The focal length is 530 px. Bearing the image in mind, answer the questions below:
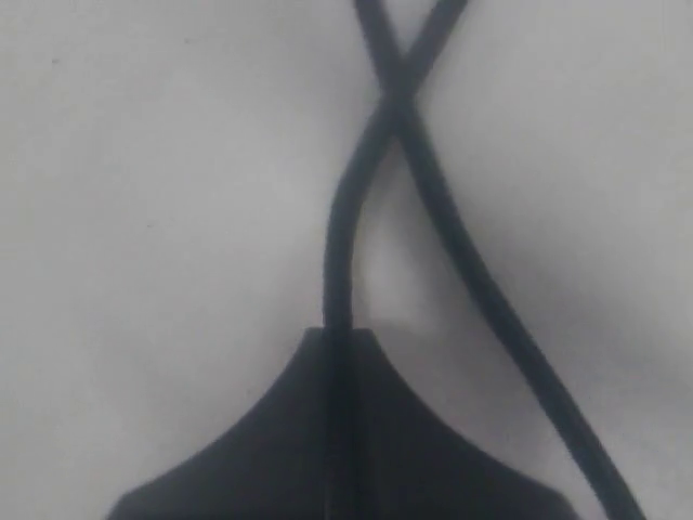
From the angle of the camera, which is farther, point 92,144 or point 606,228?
point 92,144

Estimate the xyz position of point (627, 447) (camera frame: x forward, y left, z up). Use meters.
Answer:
(0.128, -0.067, -0.050)

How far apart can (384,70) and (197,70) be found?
50 millimetres

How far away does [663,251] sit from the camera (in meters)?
0.124

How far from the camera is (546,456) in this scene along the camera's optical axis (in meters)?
0.132

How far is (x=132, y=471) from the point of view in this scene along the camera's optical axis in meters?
0.153

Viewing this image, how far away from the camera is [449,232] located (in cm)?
13.2

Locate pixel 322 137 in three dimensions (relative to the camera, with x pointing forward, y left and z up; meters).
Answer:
(0.137, 0.006, 0.025)

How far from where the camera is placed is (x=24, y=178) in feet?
0.513

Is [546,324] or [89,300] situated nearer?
[546,324]

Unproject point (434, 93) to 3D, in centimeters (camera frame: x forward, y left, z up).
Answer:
(13.1, -2.2, 3.5)

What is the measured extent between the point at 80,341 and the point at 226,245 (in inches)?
2.10

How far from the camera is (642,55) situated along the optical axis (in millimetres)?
121

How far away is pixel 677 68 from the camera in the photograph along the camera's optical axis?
0.120 metres

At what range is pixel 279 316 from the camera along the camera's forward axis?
0.471 ft

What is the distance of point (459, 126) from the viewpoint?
13.1 centimetres

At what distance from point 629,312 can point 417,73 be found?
0.249 feet

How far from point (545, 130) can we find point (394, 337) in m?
0.063

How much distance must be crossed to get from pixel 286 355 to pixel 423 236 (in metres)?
0.049

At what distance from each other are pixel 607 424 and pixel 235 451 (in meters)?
0.100

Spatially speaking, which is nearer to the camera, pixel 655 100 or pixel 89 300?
pixel 655 100
